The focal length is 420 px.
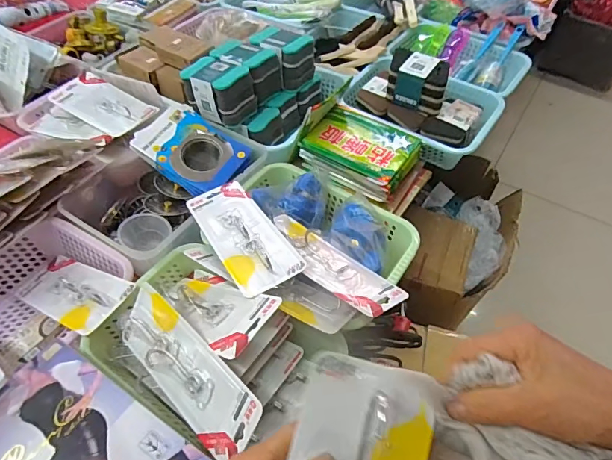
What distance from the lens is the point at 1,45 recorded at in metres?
0.883

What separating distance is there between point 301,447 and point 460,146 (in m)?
0.720

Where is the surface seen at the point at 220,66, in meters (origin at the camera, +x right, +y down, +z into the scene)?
(-0.161, -0.307, 0.791)

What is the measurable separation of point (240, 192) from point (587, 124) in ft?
5.905

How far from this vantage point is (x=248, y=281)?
1.747 ft

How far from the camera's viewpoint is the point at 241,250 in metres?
0.572

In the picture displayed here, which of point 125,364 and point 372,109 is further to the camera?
point 372,109

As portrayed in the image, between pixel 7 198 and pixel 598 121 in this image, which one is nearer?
pixel 7 198

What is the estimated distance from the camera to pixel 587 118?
1.829 metres

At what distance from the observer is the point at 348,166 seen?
2.435 ft

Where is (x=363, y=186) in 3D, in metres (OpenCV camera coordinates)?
(0.102, -0.077, 0.743)

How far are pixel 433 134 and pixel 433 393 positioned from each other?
2.213ft

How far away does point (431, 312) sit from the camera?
869mm

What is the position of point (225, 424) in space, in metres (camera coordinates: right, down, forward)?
(-0.085, 0.204, 0.441)

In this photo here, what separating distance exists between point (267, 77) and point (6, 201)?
0.501 meters

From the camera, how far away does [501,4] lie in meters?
1.084

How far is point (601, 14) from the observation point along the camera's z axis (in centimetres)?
190.7

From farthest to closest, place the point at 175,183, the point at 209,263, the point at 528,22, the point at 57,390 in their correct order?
the point at 528,22 → the point at 175,183 → the point at 209,263 → the point at 57,390

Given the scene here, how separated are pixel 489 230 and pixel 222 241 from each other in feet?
2.192

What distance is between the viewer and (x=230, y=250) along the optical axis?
0.577m

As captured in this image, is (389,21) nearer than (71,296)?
No

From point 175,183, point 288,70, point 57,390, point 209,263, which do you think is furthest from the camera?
point 288,70

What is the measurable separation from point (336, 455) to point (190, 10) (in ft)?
4.029
